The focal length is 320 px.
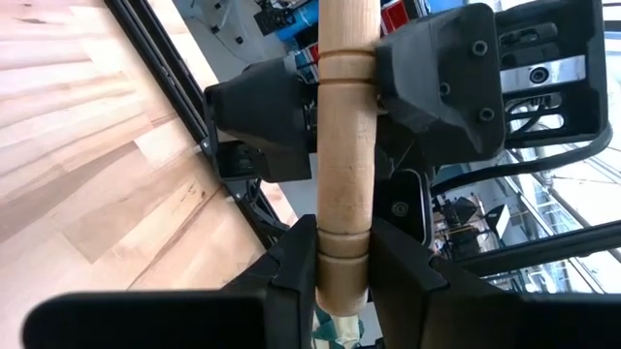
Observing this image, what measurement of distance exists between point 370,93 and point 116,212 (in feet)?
1.27

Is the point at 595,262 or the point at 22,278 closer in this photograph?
the point at 22,278

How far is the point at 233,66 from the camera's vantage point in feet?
8.52

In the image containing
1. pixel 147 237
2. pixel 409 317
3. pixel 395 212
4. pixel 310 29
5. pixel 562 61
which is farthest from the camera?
pixel 310 29

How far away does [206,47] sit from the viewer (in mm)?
2296

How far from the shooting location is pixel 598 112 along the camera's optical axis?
12.1 centimetres

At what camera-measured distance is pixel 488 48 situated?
11.5 centimetres

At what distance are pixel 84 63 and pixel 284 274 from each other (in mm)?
474

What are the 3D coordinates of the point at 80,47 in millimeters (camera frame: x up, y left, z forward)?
(168, 302, 402)

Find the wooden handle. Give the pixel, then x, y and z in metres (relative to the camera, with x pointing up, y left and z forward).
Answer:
(345, 166), at (0.003, -0.009, 0.087)

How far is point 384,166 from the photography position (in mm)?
157

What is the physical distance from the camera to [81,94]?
0.38 meters

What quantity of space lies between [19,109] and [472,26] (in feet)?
1.35

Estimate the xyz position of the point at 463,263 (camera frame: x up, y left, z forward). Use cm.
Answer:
(-15.8, -27.7, 57.5)

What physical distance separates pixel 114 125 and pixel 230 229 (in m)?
0.24

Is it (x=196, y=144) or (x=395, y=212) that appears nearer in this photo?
(x=395, y=212)

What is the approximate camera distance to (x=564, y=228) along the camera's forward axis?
4.29 meters

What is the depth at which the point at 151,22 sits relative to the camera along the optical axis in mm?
523
